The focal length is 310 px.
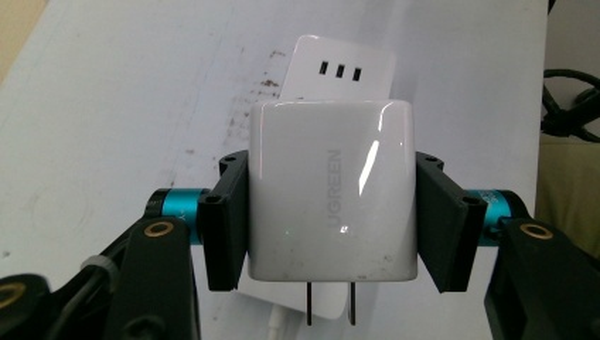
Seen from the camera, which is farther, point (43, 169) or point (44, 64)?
point (44, 64)

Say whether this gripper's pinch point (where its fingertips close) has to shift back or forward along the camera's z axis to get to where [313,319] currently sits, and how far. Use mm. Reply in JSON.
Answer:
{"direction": "forward", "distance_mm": 116}

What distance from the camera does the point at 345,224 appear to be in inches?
3.47

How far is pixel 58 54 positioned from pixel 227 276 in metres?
0.357

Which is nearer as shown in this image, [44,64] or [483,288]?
[483,288]

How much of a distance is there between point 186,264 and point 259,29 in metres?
0.292

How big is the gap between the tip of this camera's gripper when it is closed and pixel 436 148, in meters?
0.183

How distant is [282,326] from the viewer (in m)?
0.229

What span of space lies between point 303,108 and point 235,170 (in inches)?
1.09

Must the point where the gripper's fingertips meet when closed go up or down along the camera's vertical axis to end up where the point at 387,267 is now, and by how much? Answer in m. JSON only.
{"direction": "down", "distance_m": 0.021}

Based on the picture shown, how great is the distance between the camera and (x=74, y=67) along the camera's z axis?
1.004 feet

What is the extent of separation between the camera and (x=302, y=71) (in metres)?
0.255

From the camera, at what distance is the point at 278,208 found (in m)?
0.091

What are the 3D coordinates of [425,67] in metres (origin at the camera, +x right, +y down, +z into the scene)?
(0.115, -0.095, 0.282)

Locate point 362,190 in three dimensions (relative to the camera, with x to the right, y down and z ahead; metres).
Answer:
(0.018, 0.006, 0.088)

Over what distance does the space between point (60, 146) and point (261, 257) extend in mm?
289

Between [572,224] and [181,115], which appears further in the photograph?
[572,224]

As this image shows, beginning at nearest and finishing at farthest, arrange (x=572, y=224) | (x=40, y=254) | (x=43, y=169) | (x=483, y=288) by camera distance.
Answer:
(x=483, y=288)
(x=40, y=254)
(x=43, y=169)
(x=572, y=224)

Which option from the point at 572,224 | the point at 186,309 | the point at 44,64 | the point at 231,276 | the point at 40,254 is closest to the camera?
the point at 186,309

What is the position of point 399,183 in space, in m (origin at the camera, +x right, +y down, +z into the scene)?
(0.029, 0.004, 0.089)

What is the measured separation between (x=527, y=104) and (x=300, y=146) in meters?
0.269

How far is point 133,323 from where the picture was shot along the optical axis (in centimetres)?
4.7

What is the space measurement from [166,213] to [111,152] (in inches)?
9.43

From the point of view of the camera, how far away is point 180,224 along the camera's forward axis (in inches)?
2.91

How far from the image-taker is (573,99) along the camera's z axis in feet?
3.003

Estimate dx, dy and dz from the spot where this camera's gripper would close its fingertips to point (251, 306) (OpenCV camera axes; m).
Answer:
(-0.047, 0.097, 0.121)

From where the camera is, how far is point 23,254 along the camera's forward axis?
0.843 feet
